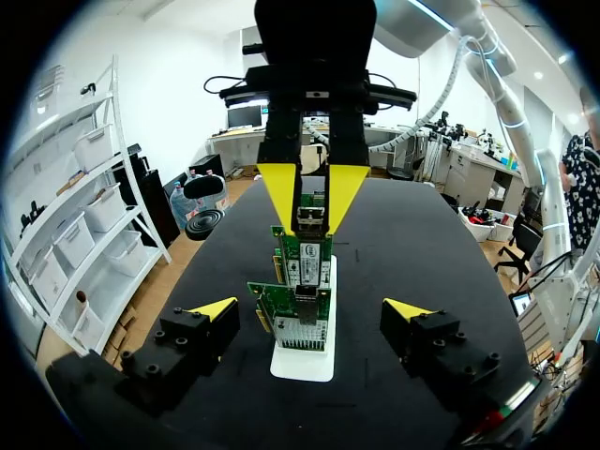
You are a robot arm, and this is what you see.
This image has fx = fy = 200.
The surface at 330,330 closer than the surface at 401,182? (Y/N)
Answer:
Y
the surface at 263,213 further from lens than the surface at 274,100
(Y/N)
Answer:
Y
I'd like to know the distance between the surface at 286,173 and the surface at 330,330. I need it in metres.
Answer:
0.224 m
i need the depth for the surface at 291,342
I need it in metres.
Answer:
0.191 m
